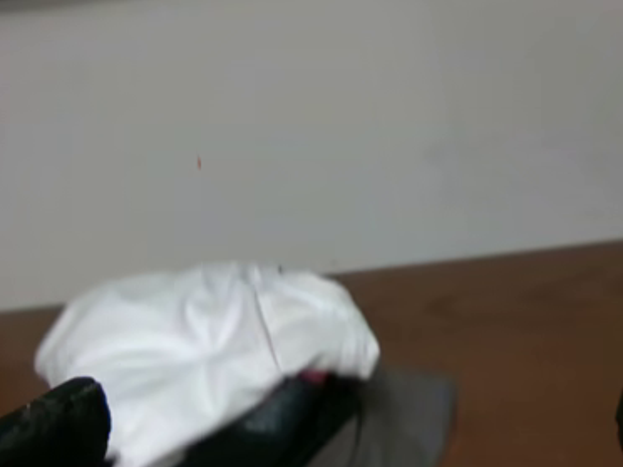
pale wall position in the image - (498, 128)
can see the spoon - False.
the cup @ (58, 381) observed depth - Can't see any cup.
